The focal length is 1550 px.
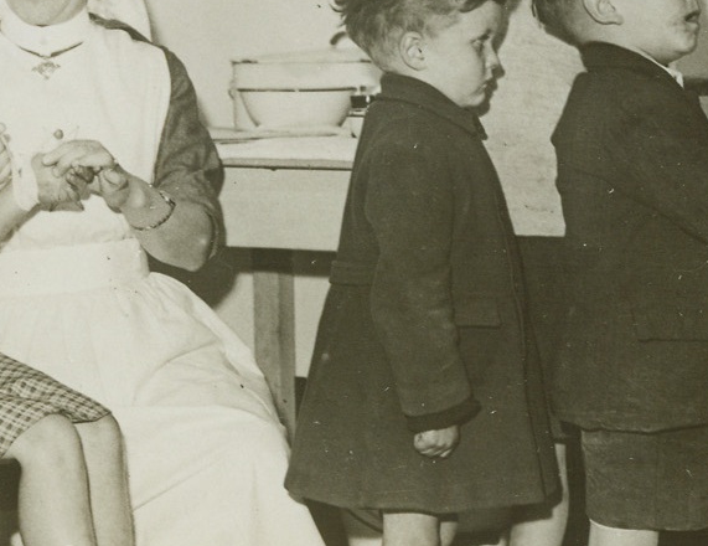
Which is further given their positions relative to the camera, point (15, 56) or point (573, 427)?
point (573, 427)

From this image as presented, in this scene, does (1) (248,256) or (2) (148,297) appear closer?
(2) (148,297)

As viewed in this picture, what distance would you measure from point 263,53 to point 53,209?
819 mm

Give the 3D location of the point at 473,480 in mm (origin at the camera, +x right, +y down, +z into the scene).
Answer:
(148, 259, 1958)

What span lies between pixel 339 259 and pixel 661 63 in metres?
0.49

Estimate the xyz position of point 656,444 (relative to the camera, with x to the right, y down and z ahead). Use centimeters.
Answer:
(38, 21, 198)

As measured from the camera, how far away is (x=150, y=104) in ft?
7.40

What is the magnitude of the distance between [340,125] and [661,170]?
0.72 meters

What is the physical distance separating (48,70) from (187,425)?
55 cm

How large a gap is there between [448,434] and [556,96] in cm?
56

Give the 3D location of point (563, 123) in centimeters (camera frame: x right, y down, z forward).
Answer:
(27, -19, 201)

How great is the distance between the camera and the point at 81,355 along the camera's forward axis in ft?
7.10

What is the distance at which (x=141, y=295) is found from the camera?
224 cm

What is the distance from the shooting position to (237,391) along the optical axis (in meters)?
2.21

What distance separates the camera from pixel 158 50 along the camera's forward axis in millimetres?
2284

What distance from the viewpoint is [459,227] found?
196cm

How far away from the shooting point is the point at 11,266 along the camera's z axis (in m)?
2.20

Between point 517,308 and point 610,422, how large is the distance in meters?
0.18

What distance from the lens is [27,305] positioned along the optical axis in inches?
86.5

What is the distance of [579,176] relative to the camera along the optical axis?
2001 millimetres

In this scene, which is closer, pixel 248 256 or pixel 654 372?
pixel 654 372
